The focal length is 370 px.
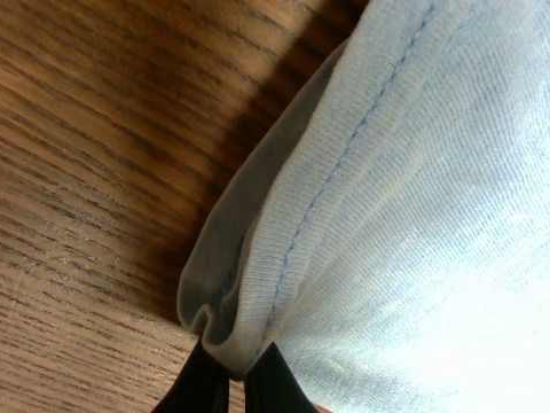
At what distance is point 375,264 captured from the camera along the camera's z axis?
3.75 inches

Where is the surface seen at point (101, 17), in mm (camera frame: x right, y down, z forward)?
(-33, -36, 69)

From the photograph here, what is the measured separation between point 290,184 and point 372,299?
40mm

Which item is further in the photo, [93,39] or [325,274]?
[325,274]

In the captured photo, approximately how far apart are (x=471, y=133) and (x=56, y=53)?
9.0 cm

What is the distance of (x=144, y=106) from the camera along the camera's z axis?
7.5 centimetres

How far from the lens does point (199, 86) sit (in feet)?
0.249

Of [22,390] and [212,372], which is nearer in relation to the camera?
[212,372]

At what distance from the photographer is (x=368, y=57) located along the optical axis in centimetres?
7.6

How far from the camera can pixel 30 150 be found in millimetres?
74

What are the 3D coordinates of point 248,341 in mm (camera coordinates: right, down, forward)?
(-6, 30, 81)

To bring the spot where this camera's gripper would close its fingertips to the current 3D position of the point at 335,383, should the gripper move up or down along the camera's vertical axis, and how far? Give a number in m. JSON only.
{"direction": "down", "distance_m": 0.017}

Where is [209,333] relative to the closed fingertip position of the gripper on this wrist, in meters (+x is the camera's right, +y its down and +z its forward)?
(-0.005, -0.005, -0.011)

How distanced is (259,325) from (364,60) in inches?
2.45

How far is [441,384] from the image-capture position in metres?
0.119

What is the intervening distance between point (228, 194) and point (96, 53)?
0.128 feet

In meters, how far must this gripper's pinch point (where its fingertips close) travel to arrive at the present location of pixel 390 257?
0.044

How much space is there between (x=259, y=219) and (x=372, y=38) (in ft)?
0.142

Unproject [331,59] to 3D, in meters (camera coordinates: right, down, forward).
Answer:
(0.011, -0.030, 0.077)

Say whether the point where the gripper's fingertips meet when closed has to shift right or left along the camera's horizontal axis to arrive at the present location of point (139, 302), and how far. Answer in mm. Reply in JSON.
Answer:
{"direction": "left", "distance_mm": 24}

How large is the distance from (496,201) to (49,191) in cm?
10.4

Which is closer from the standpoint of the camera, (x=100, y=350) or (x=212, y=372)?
(x=212, y=372)

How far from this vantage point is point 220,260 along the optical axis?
0.087 m

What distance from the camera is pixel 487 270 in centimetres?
10.3

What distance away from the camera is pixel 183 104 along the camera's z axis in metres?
0.077
